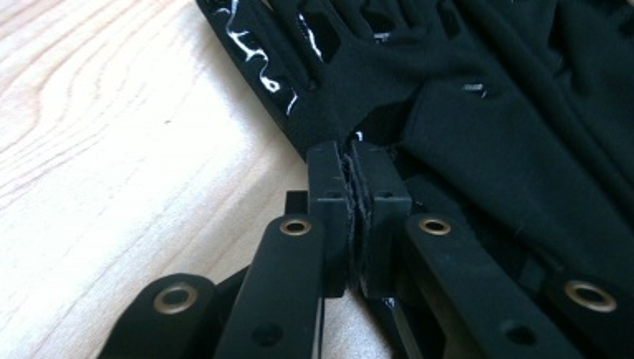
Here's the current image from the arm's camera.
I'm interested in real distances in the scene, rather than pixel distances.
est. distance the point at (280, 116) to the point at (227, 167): 2 cm
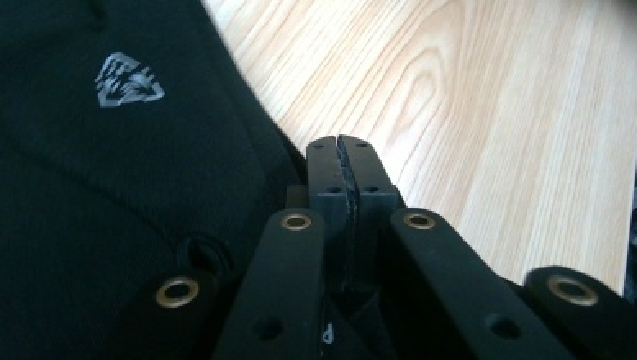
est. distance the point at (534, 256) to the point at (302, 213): 11 cm
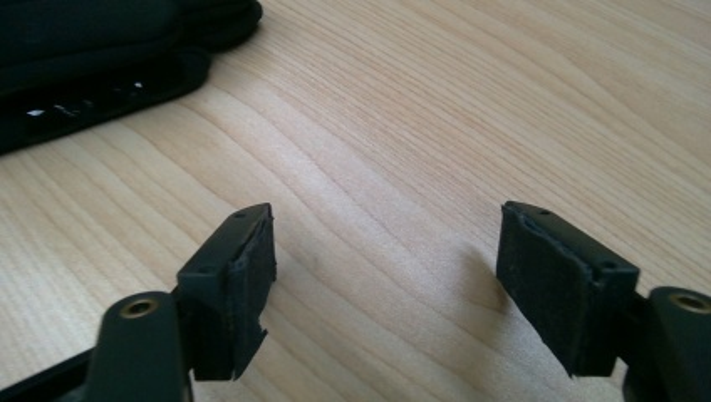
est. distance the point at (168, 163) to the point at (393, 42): 10 cm
